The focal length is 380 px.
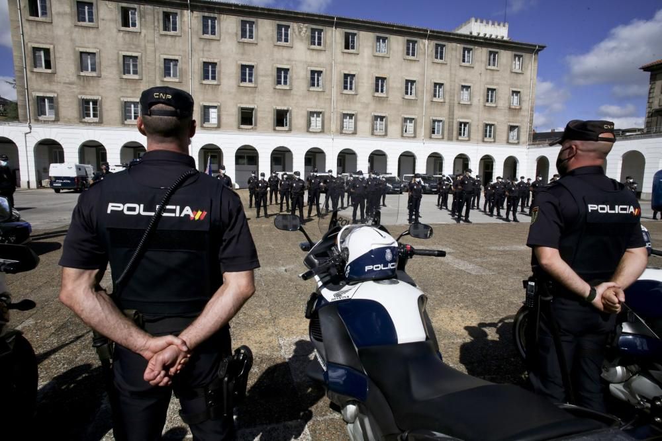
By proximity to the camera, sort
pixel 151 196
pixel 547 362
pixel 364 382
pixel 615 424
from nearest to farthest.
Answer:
pixel 615 424, pixel 151 196, pixel 364 382, pixel 547 362

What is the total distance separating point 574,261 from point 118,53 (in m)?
31.5

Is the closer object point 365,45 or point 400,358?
point 400,358

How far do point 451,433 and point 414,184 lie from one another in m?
13.0

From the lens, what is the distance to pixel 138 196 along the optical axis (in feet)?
4.95

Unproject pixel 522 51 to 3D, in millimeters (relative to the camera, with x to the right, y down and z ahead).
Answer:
(16951, -14931, 33781)

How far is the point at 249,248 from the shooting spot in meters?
1.63

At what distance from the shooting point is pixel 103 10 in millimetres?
26047

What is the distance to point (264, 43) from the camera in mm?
28469

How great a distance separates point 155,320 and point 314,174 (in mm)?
14321

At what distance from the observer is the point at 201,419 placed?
1604mm

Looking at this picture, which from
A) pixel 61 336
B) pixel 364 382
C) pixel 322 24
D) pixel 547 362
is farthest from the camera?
pixel 322 24

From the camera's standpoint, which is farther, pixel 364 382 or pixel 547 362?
pixel 547 362

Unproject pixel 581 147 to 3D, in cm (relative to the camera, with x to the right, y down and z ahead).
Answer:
(147, -43, 225)

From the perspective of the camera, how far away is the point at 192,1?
26953mm

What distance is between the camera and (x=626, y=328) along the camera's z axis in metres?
2.51

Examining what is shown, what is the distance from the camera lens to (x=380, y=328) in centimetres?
188

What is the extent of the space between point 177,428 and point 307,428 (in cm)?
85

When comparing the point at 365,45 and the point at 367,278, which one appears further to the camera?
the point at 365,45

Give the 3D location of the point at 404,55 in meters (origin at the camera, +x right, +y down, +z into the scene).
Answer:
(5.96, -13.43, 31.12)

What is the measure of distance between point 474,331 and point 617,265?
6.62 ft

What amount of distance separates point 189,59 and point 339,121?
11774mm

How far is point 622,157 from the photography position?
27172mm
